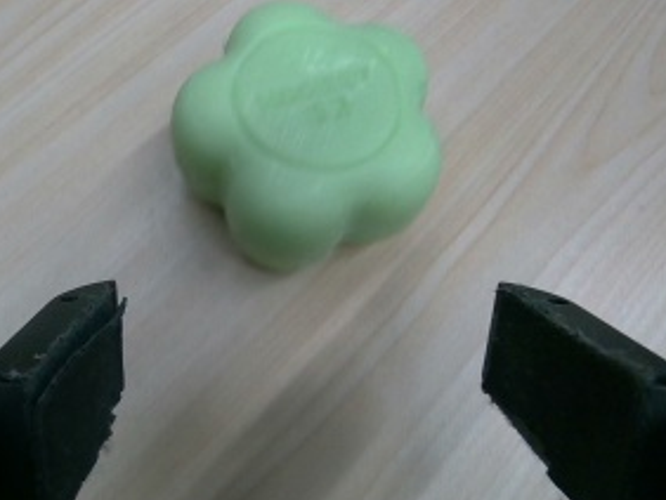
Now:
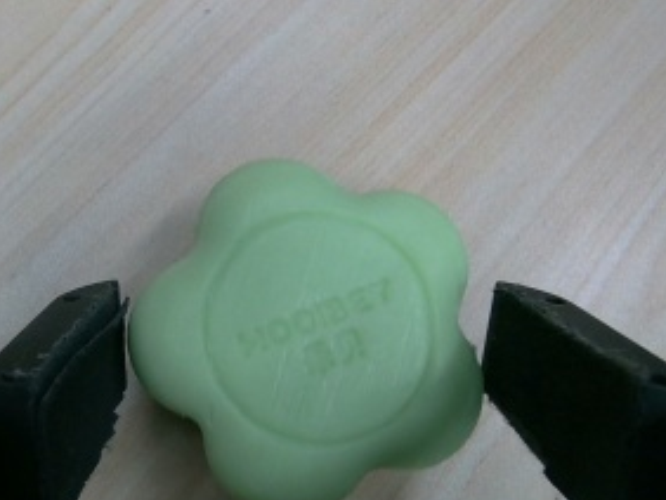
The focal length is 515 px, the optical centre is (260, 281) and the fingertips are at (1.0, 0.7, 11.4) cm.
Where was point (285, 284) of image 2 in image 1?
[293, 67]
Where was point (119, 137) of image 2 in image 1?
[162, 30]
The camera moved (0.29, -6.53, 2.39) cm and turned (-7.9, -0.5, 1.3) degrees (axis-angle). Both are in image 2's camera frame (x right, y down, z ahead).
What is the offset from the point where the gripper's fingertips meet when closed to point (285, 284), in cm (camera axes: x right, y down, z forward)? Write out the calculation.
Match in image 1: (293, 67)
Lens distortion: small
Corrected for the turn = (293, 67) rotated by (7.9, 0.5, -1.3) degrees = (294, -23)
Shift in y = -23 − 284 = -307 px
Pixels from centre = -23 − 281 = -304 px
Depth = (focal length × move down − pixels from centre × move ahead) ÷ shift = (515 × (-6.53) − (-304) × 2.39) ÷ (-307) = (-3362.95 − (-726.56)) ÷ (-307) = -2636.39 ÷ (-307) = 8.6 cm
Right of the camera = (x − centre x) × depth ÷ focal length = (285 − 260) × 8.6 ÷ 515 = 0.4 cm
Down from the camera = (y − centre y) × depth ÷ focal length = (284 − 281) × 8.6 ÷ 515 = 0.1 cm
From the fingertips = (right, down, depth) − fingertips = (0.4, 0.1, 8.6) − (1.0, 0.7, 11.4) = (-0.6, -0.6, -2.8) cm
Between the fingers? maybe
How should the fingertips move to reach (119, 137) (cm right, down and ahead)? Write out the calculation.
Match in image 1: (162, 30)
Lens distortion: small
Corrected for the turn = (162, 30) rotated by (7.9, 0.5, -1.3) degrees = (152, -62)
Shift in y = -62 − 137 = -199 px
Pixels from centre = -62 − 281 = -343 px
Depth = (focal length × move down − pixels from centre × move ahead) ÷ shift = (515 × (-6.53) − (-343) × 2.39) ÷ (-199) = (-3362.95 − (-819.77)) ÷ (-199) = -2543.18 ÷ (-199) = 12.8 cm
Right of the camera = (x − centre x) × depth ÷ focal length = (119 − 260) × 12.8 ÷ 515 = -3.5 cm
Down from the camera = (y − centre y) × depth ÷ focal length = (137 − 281) × 12.8 ÷ 515 = -3.6 cm
From the fingertips = (right, down, depth) − fingertips = (-3.5, -3.6, 12.8) − (1.0, 0.7, 11.4) = (-4.5, -4.3, 1.4) cm
Between the fingers? no
